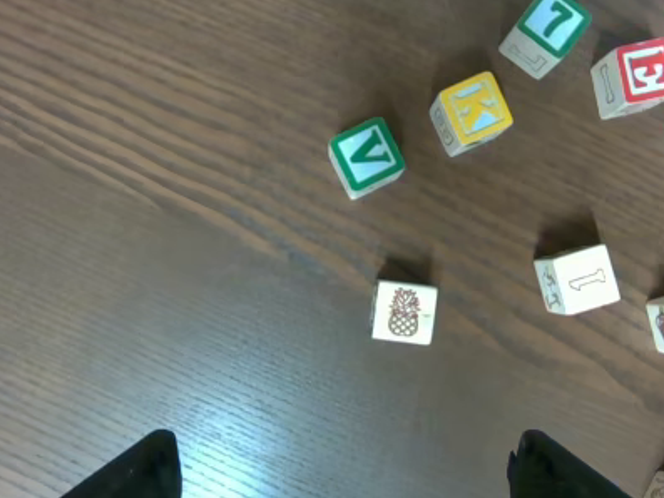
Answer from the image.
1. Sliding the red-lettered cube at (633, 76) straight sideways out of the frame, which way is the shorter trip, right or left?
right
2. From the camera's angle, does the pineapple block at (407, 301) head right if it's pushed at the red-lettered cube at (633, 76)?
yes
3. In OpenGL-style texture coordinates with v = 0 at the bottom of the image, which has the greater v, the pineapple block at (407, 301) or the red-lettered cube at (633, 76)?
the red-lettered cube
